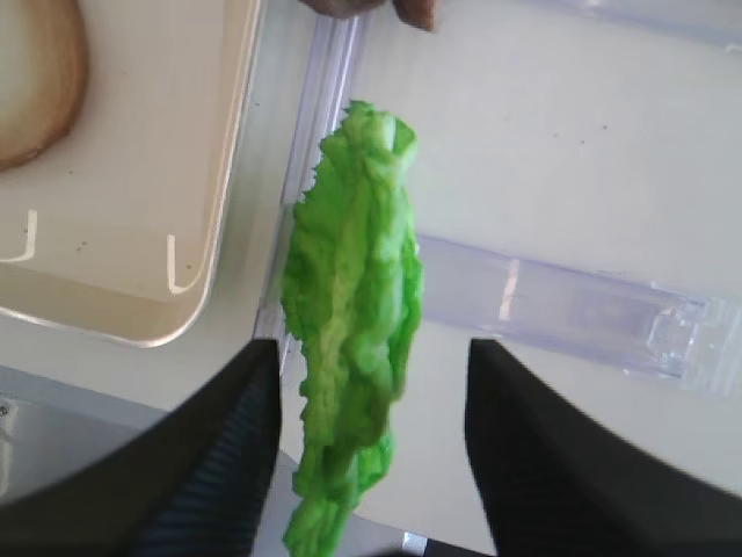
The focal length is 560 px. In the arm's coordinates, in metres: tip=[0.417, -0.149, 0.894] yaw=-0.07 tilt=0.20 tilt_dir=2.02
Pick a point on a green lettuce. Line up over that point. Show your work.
Green lettuce: pixel (351, 301)
Spot straight below the gripper: (373, 417)
Gap right in the picture ~ -0.005 m
Gap up in the picture ~ 0.025 m
Picture right, in the arm's axes = (cos(yaw), sin(yaw)) = (cos(-0.07), sin(-0.07)) = (0.998, -0.070)
Picture up, in the arm's axes = (-sin(yaw), cos(yaw)) = (0.070, 0.998)
Move = gap right * picture right + gap up * picture up = -0.005 * (0.998, -0.070) + 0.025 * (0.070, 0.998) = (-0.003, 0.025) m
Goal = tip + move = (0.417, -0.149) + (-0.003, 0.025) = (0.414, -0.124) m
Distance to move = sqrt((-0.003)**2 + 0.025**2) = 0.025 m
Already lined up (within 0.02 m)? 0.025 >= 0.02, so no
